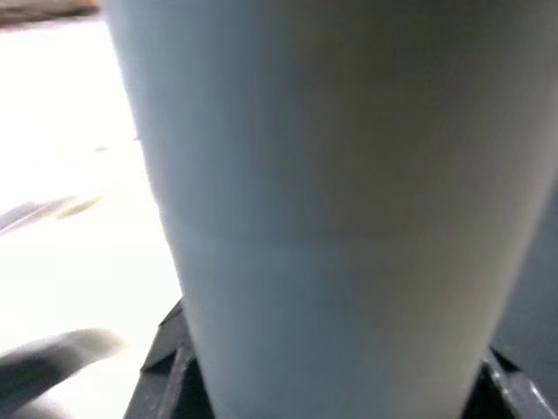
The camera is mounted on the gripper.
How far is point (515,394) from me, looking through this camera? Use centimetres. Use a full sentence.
The distance from the camera to point (515,394) is 6.1 centimeters.

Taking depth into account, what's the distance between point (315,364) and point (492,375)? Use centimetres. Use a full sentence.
The distance separating point (315,364) and point (492,375) is roughly 3.3 centimeters.

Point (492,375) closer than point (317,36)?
no

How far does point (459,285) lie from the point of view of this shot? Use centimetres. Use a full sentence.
The camera is separated from point (459,285) by 5.3 centimeters.

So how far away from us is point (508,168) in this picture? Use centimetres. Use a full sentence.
In camera coordinates, point (508,168) has a depth of 4.7 centimeters.

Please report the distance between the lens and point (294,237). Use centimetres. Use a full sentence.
Seen from the camera, point (294,237) lies at a depth of 4.9 centimeters.

